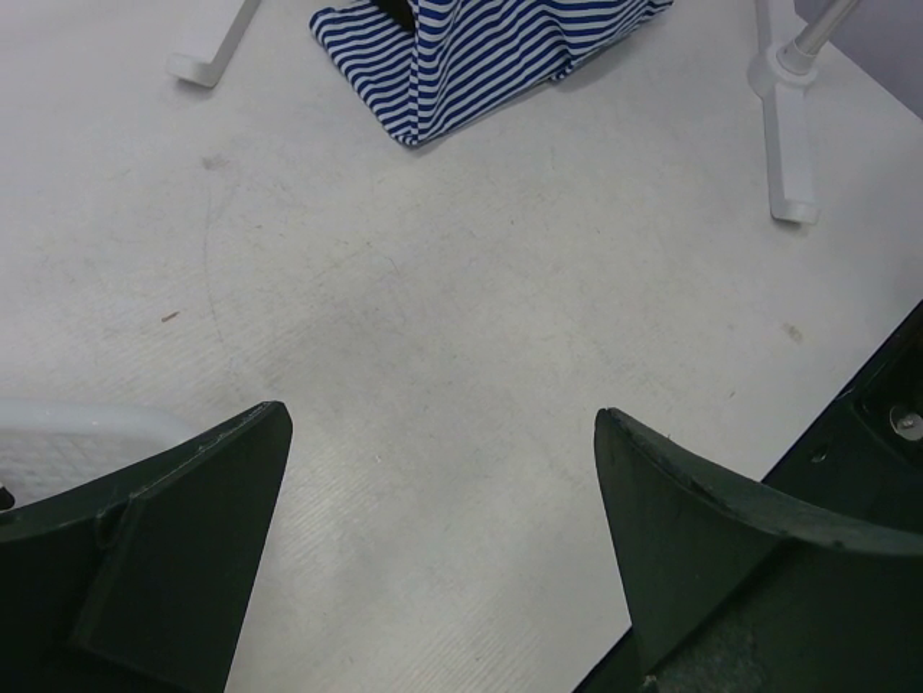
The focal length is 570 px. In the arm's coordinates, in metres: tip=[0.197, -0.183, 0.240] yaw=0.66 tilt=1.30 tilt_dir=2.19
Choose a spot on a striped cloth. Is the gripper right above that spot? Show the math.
Striped cloth: pixel (476, 54)
Spot straight below the gripper: (390, 523)
Offset right in the picture ≈ 0.039 m
Offset up in the picture ≈ 0.344 m
Picture right, in the arm's axes = (cos(yaw), sin(yaw)) = (cos(0.66), sin(0.66)) = (0.790, 0.613)
Picture up, in the arm's axes = (-sin(yaw), cos(yaw)) = (-0.613, 0.790)
Move = offset right * picture right + offset up * picture up = 0.039 * (0.790, 0.613) + 0.344 * (-0.613, 0.790) = (-0.180, 0.296) m
Goal = tip + move = (0.197, -0.183) + (-0.180, 0.296) = (0.017, 0.113) m
Distance to move = sqrt((-0.180)^2 + 0.296^2) = 0.346 m
Lined up (within 0.02 m)? 0.346 >= 0.02, so no
